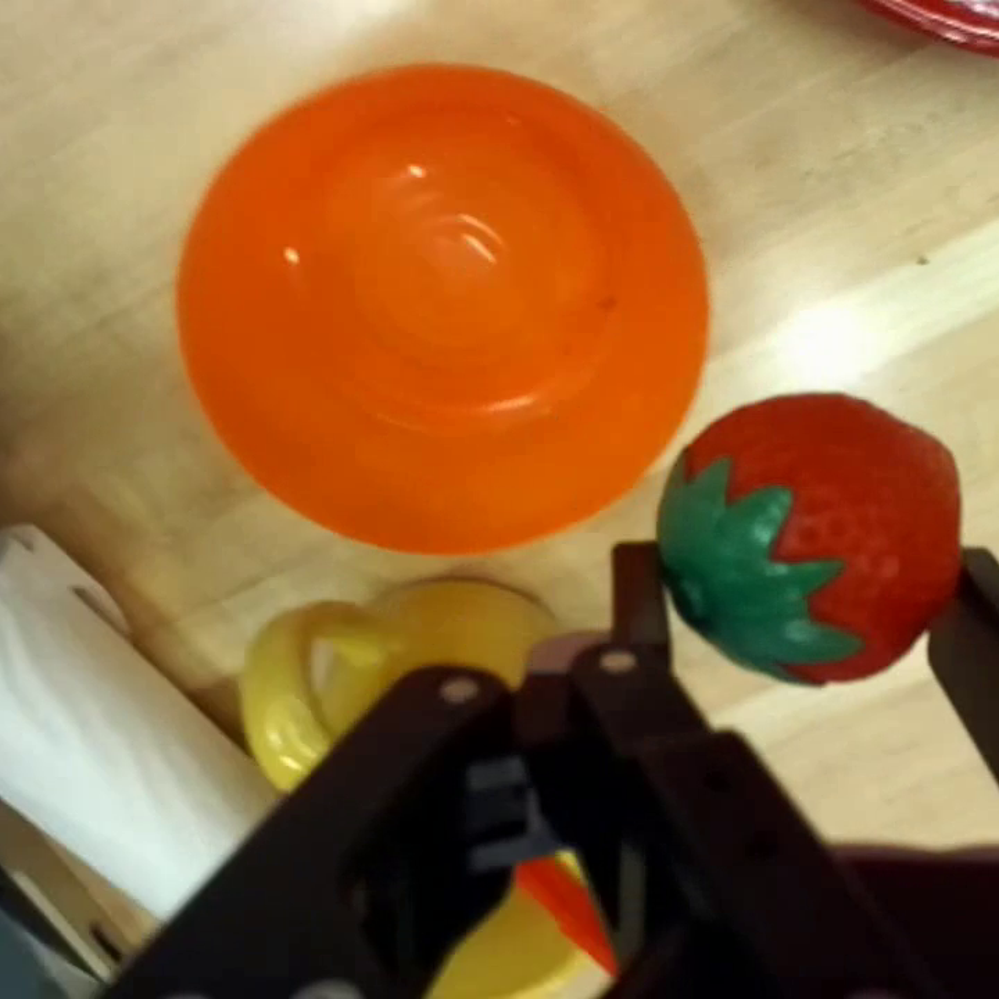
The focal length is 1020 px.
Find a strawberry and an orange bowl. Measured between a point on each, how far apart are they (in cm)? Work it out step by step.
Strawberry: pixel (809, 504), depth ≈ 14.5 cm
Orange bowl: pixel (446, 282), depth ≈ 26.7 cm
Gap in the image plane ≈ 9.3 cm
Depth gap = 26.7 - 14.5 = 12.2 cm
Total distance = √(gap in the image plane² + depth gap²) = √(9.3² + 12.2²) = 15.3 cm
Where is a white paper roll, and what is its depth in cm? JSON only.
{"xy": [20, 684], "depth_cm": 27.1}
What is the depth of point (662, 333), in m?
0.262
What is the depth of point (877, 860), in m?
0.094
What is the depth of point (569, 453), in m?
0.278
